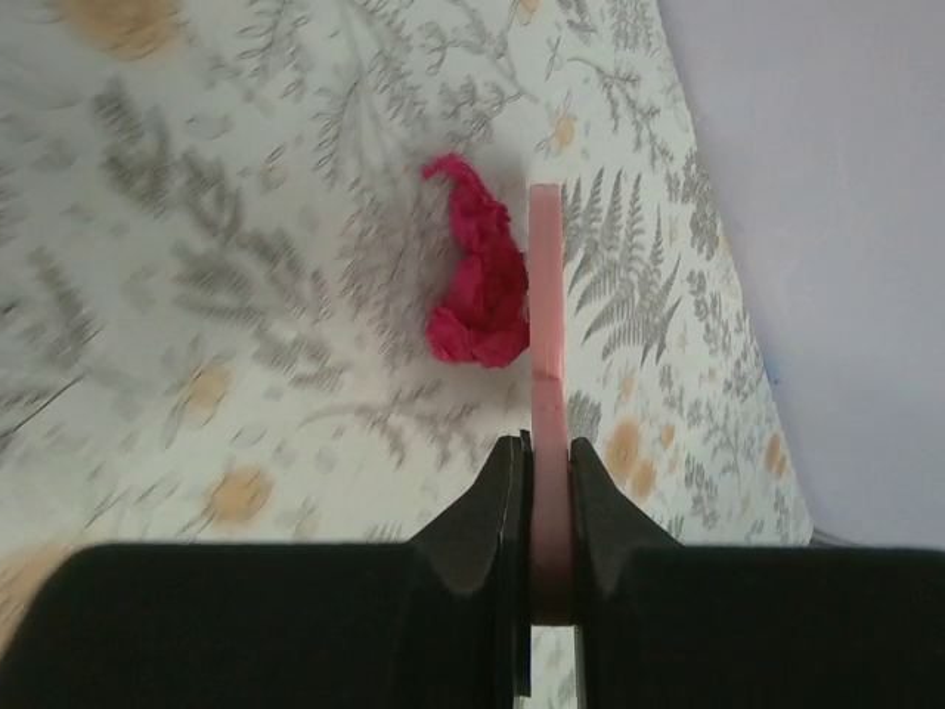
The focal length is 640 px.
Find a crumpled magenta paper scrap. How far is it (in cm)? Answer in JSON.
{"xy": [480, 288], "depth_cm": 25.7}
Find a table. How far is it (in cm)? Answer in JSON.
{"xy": [152, 296], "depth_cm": 17.5}
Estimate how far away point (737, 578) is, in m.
0.03
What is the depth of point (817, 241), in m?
0.43
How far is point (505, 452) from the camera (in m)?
0.12
